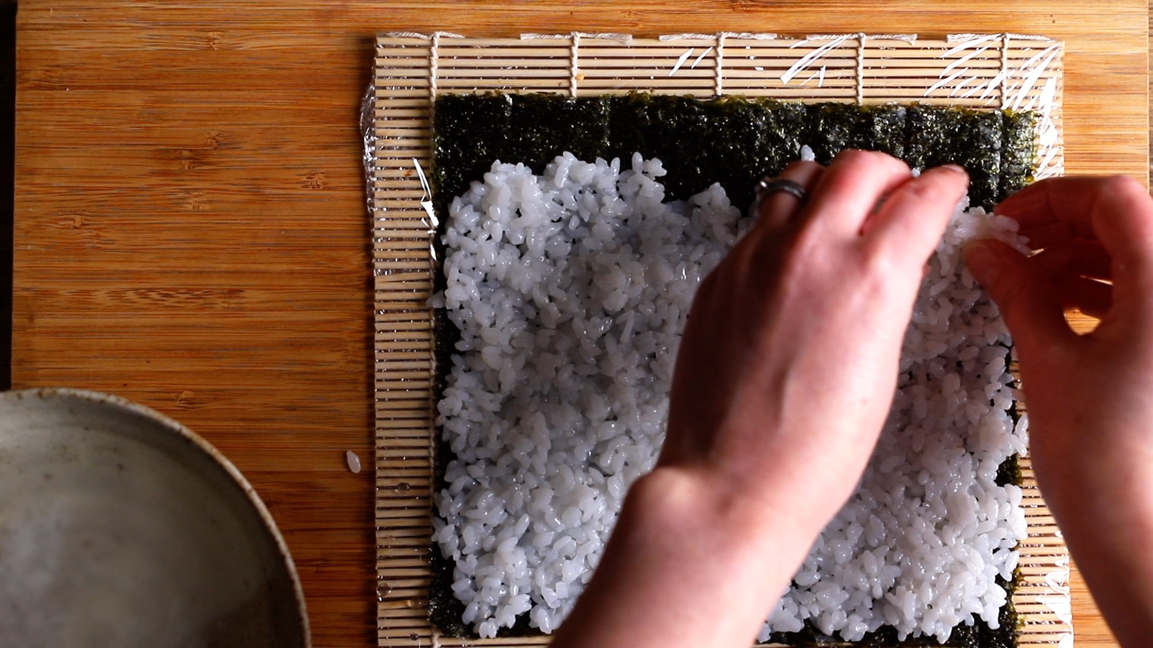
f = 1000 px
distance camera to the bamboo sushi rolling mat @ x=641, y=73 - 352 mm.
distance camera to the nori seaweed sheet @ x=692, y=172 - 349 mm.
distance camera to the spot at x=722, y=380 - 250 mm.
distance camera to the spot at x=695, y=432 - 248 mm.
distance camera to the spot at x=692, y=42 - 353 mm.
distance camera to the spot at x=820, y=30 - 358 mm.
